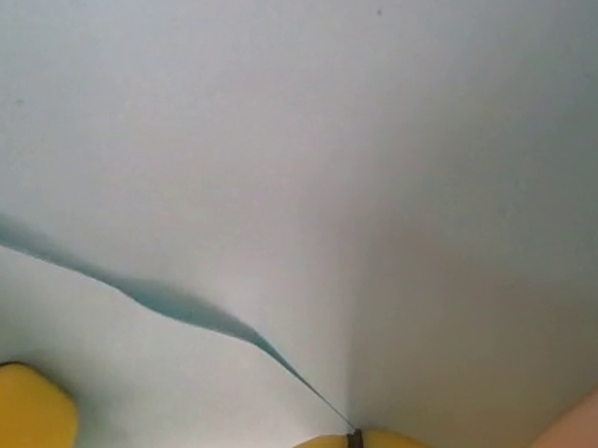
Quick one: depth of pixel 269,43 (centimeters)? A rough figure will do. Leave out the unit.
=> 8
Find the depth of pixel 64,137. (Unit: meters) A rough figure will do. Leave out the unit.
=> 0.10
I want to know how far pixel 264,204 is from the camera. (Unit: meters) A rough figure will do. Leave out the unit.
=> 0.09
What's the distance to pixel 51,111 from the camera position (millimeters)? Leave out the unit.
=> 105
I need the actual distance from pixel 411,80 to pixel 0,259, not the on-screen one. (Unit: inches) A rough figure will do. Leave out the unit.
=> 3
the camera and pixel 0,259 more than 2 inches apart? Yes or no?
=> yes
